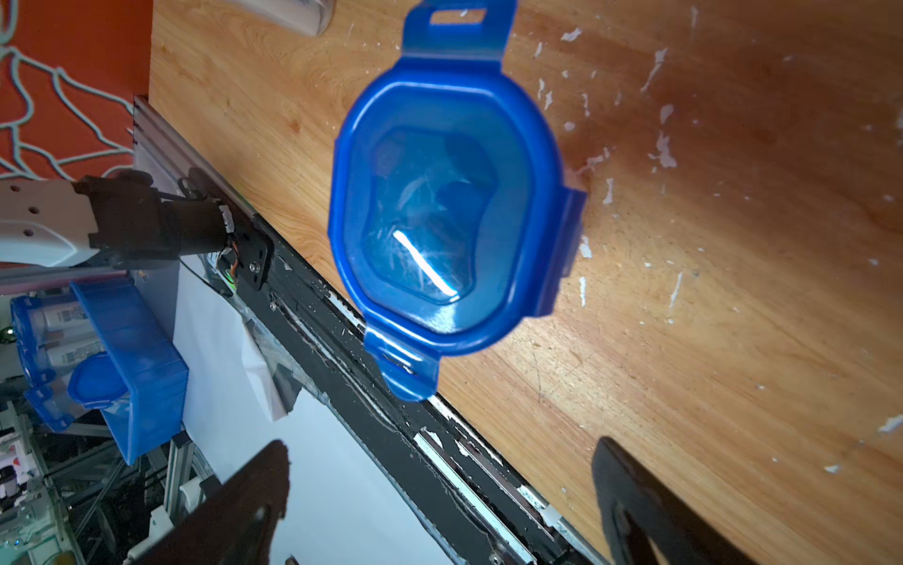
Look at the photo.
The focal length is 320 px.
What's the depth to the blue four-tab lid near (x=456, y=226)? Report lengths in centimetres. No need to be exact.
9
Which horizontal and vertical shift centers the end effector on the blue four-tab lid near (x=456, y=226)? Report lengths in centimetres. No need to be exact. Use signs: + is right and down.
[0, -6]
